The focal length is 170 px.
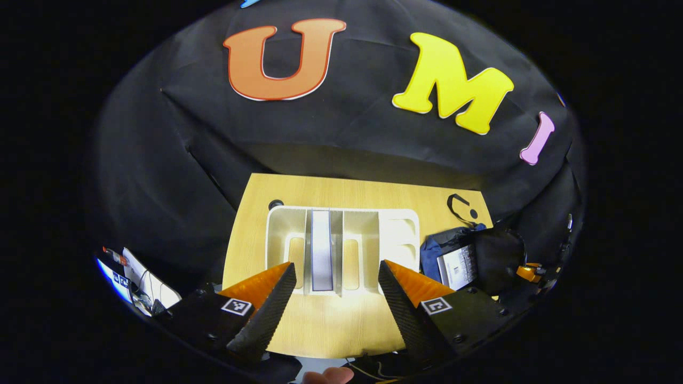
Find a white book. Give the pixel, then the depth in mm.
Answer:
(456,266), 430 mm

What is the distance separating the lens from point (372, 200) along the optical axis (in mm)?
607

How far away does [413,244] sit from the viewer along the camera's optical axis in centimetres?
34.8

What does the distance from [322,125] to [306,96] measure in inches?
4.11

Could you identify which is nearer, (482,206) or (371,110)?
(371,110)

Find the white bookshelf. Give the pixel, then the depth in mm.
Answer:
(395,234), 357 mm

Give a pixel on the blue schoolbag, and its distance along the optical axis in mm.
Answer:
[429, 253], 474 mm

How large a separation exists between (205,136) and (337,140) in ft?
1.468

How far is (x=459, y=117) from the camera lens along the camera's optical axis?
0.356 metres

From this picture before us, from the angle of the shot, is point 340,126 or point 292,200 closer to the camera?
point 340,126

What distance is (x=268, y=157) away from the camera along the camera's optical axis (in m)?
0.532

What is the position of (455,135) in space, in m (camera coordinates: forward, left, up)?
(0.425, -0.366, 0.207)

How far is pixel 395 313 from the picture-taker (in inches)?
3.42

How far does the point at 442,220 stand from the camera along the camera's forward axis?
585 mm

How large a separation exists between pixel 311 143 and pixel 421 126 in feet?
1.061

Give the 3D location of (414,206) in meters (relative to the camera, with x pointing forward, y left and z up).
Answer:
(0.611, -0.286, -0.059)

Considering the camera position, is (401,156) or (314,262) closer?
(314,262)

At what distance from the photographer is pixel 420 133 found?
16.93 inches

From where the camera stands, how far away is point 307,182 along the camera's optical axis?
623 mm

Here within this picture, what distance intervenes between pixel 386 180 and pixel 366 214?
1.041 feet
